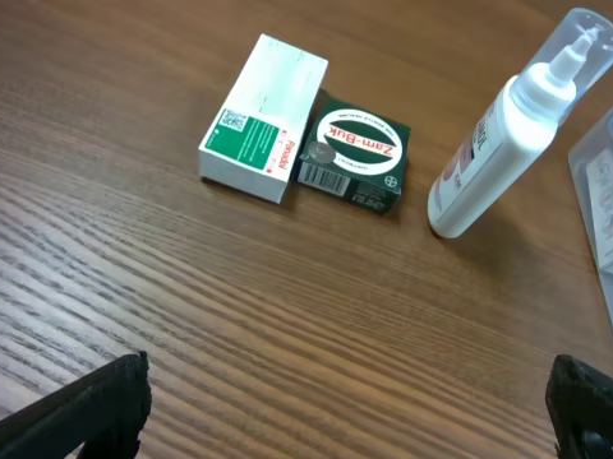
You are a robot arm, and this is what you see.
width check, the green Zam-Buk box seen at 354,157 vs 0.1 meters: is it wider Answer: No
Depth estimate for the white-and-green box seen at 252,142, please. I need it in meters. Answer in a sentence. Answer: Its depth is about 0.235 meters.
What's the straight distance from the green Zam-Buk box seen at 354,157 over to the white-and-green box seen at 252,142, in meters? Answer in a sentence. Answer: My estimate is 0.062 meters.
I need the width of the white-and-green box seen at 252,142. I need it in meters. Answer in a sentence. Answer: It measures about 0.049 meters.
